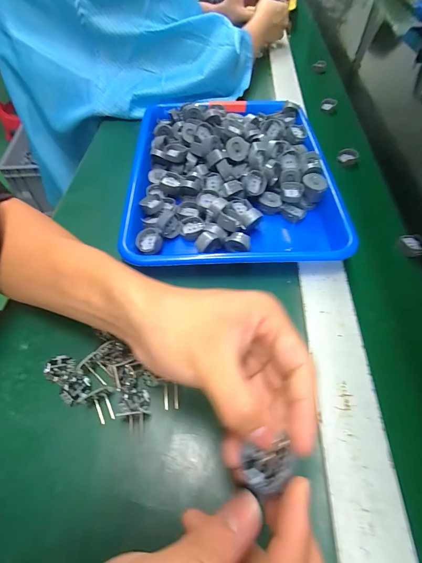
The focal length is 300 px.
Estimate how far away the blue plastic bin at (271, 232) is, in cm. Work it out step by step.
Opposite edges: (118, 237), (358, 238)
True span ≈ 31.3 cm
Apparent span = √((358 − 118)² + (238 − 237)²) = 240 px
Depth = focal length × true span / apparent span = 300 × 31.3 / 240 = 39.1 cm
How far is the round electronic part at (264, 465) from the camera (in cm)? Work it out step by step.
Opposite edges: (279, 440), (279, 493)
True span ≈ 2.5 cm
Apparent span = 493 − 440 = 53 px
Depth = focal length × true span / apparent span = 300 × 2.5 / 53 = 14.2 cm
